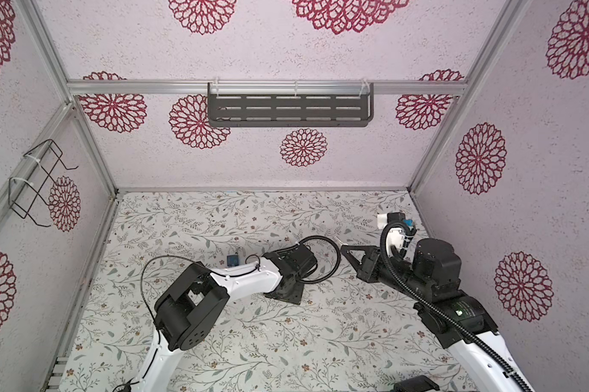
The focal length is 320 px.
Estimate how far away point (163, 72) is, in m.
0.93
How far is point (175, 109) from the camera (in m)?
1.02
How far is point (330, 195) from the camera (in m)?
1.23
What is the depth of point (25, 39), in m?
0.80
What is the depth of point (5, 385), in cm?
73.4
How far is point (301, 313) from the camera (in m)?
0.92
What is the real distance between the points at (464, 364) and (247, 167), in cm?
90.8
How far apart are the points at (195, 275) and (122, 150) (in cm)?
76.9
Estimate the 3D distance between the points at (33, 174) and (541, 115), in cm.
121.7
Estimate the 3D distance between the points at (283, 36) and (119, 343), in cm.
94.0
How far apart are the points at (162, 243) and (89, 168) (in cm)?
38.3
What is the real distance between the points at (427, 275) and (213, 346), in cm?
57.0
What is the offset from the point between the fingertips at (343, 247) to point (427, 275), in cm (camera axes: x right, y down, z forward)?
9.3, 3.2, -17.1
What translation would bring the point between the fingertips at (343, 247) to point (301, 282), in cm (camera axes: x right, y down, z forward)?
-6.6, 10.9, 15.6
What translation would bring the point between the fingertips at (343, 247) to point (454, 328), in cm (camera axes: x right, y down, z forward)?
10.3, 10.3, -22.6
